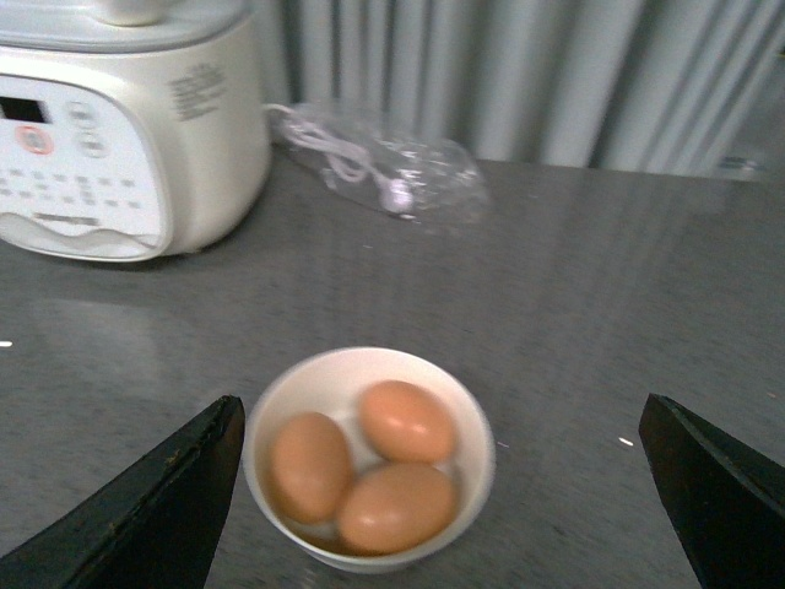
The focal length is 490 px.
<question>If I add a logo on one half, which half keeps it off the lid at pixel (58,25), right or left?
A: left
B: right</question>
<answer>B: right</answer>
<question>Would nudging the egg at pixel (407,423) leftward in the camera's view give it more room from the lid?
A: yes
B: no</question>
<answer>B: no</answer>
